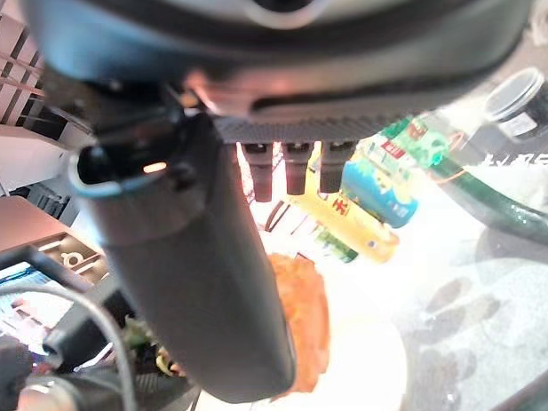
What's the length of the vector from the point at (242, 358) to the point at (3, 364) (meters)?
0.257
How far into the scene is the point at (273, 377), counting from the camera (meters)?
0.090
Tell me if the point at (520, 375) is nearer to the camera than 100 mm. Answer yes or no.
no
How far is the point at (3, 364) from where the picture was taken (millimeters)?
204
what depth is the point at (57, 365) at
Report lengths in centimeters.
24.3
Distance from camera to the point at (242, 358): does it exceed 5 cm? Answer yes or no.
yes
